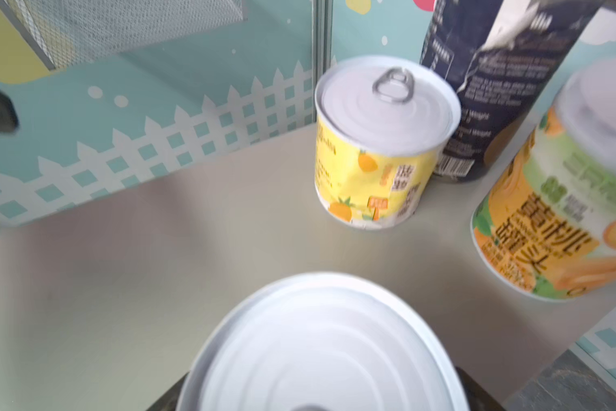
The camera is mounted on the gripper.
How far should the jaws open to grab the can at (387, 107)? Report lengths in cm.

Roughly 6.4 centimetres

From the camera, how far is the can at (387, 107)? Report lengths in cm.

Roughly 14.2 centimetres

